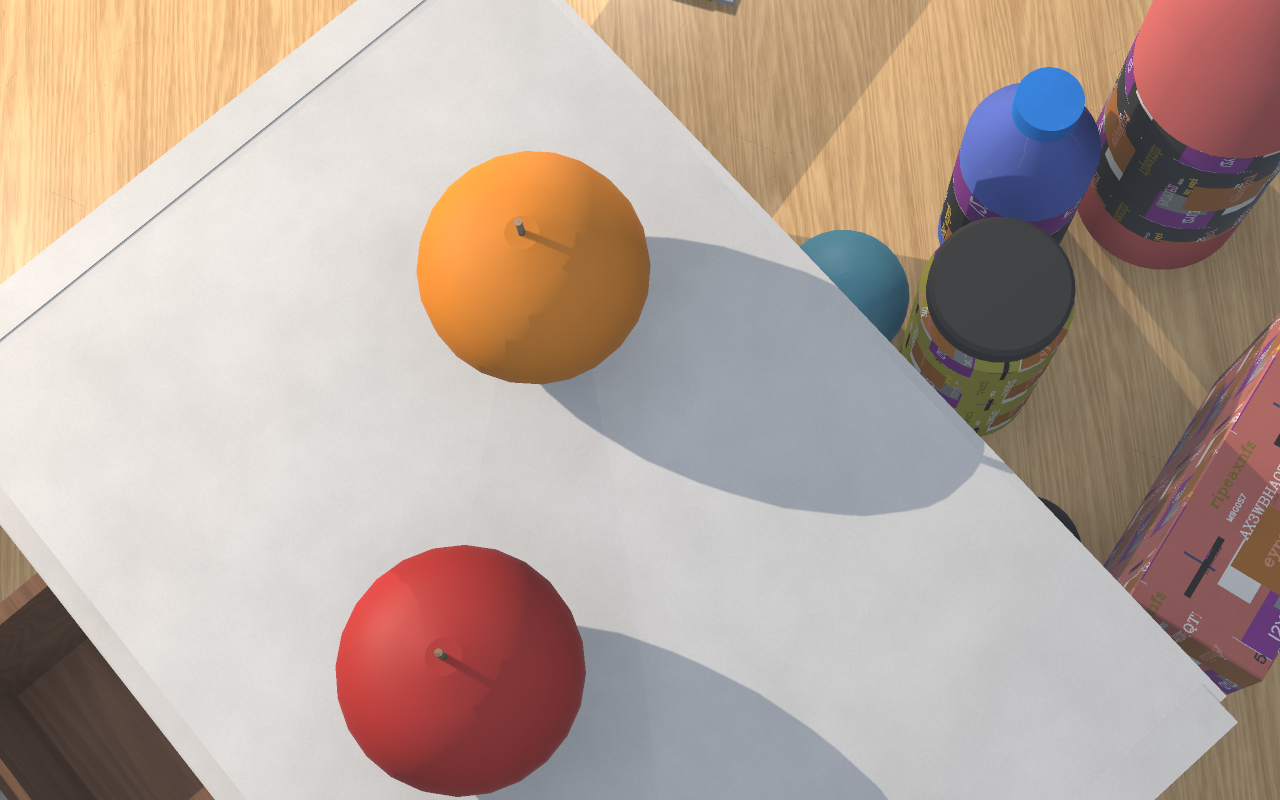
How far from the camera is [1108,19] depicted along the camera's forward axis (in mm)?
1011

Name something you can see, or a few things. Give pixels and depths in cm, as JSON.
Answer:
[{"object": "jar", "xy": [990, 318], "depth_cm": 81.5}]

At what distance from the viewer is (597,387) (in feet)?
2.192

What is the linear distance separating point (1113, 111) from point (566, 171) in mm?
365

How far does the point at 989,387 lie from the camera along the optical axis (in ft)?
2.802

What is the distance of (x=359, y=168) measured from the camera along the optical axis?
2.276ft

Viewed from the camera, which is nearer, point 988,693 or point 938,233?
point 988,693

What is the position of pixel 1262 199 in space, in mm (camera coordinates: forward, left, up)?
(981, -326, 105)

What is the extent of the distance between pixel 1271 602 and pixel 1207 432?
11.7 centimetres

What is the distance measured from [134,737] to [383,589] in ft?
1.267

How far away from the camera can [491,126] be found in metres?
0.695

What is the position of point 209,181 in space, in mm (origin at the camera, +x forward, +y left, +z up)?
(696, 160, 81)

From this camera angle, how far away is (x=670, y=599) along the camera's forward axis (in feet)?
2.125

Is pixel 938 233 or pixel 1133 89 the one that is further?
pixel 938 233

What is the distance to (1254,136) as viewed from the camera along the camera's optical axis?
0.800 metres

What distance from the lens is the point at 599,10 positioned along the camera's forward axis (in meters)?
1.028

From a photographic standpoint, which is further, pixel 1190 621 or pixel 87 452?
pixel 1190 621

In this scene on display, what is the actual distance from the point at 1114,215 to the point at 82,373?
1.694 ft
